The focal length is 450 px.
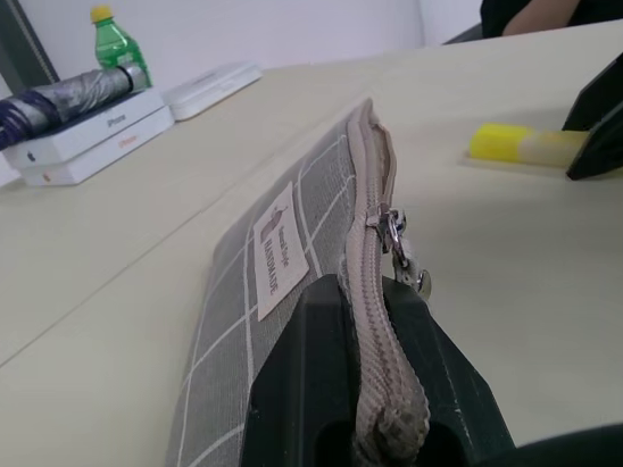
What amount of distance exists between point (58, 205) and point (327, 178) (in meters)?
0.402

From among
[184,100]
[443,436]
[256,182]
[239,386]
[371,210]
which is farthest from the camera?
[184,100]

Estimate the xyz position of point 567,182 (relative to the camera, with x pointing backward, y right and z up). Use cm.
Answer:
(-24.4, 14.0, 2.8)

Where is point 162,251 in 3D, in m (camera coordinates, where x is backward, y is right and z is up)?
(-0.299, -0.100, -0.012)

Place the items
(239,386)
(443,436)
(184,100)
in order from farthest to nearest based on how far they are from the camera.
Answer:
(184,100)
(239,386)
(443,436)

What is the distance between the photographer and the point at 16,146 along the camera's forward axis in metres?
0.465

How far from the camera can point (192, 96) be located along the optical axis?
1.957 ft

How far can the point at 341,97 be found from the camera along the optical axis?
51.8 cm

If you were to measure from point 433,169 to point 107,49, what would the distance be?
486mm

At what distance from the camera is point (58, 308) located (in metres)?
0.270

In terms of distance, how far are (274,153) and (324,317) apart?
1.134 ft

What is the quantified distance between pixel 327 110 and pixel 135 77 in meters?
0.261

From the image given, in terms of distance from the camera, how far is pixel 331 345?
67 millimetres

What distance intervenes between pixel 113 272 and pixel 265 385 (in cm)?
25.7

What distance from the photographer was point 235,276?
0.177 m

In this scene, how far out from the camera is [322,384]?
6.2 cm

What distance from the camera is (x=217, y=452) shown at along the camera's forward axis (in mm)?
119

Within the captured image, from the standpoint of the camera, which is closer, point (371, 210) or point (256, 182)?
point (371, 210)

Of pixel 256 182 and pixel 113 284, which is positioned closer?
pixel 113 284

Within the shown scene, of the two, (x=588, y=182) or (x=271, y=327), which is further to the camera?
(x=588, y=182)

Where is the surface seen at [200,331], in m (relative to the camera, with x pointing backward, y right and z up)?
(-0.179, -0.045, -0.039)

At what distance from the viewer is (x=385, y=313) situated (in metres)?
0.071

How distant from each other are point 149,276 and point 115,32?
446 millimetres
